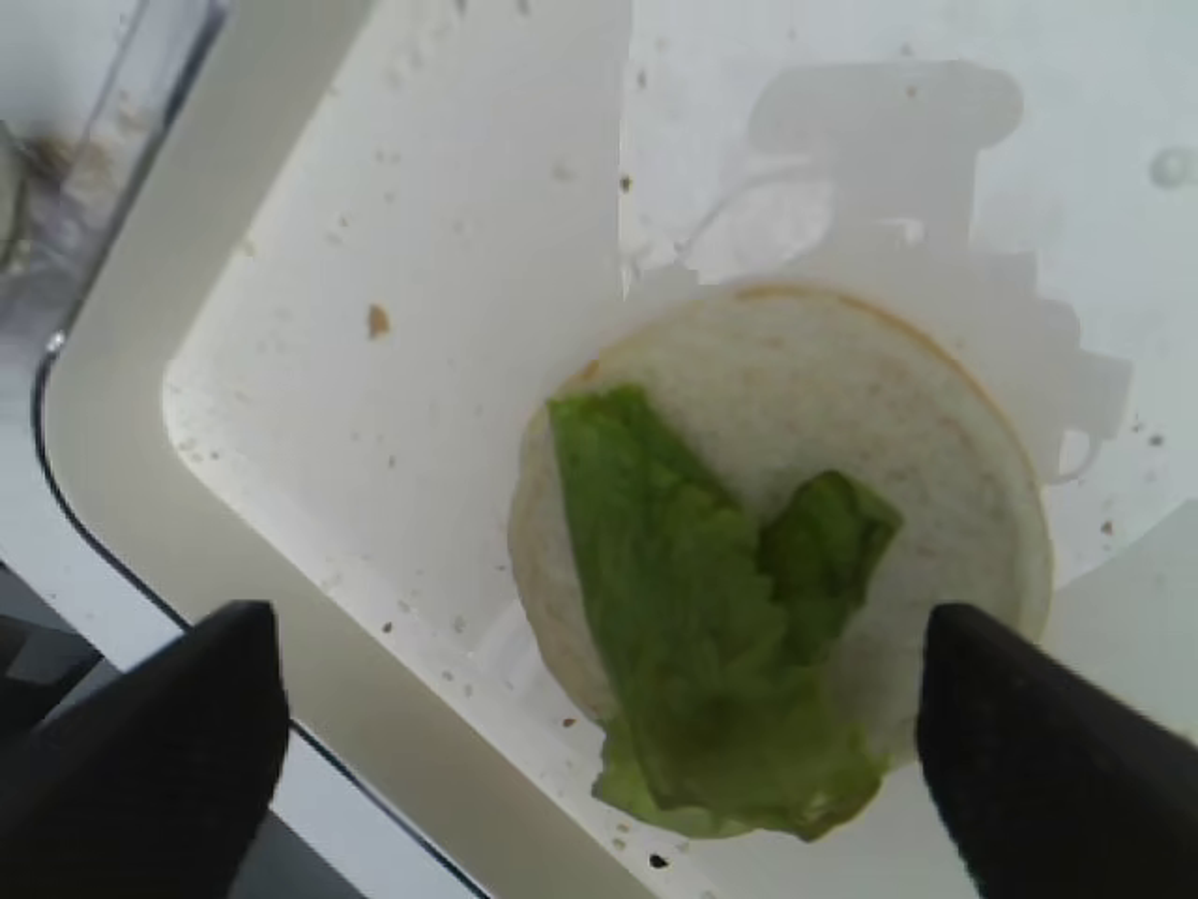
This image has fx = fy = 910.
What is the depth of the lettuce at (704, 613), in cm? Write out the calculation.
Real span ≈ 4.4 cm
Edges: (591, 628), (865, 593)
Span in pixels = √((865 − 591)² + (628 − 593)²) = 276 px
Depth = focal length × real span / span in pixels = 910 × 4.4 / 276 = 14.5 cm
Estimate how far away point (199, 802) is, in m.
0.098
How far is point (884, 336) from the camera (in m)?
0.147
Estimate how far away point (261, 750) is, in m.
0.112
